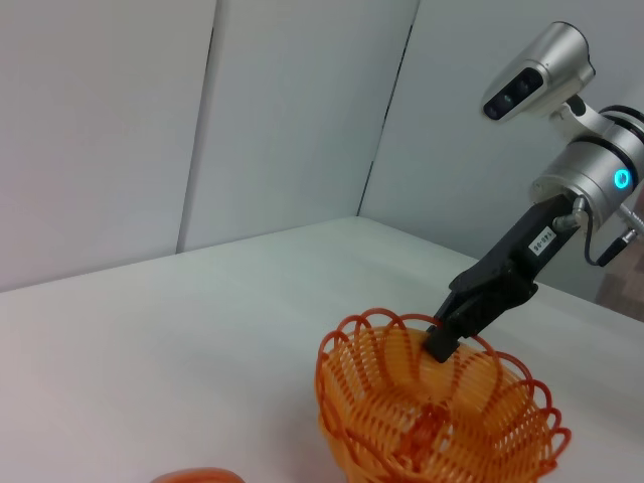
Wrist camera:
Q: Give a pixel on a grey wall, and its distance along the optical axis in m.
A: <200, 120>, 0.580 metres
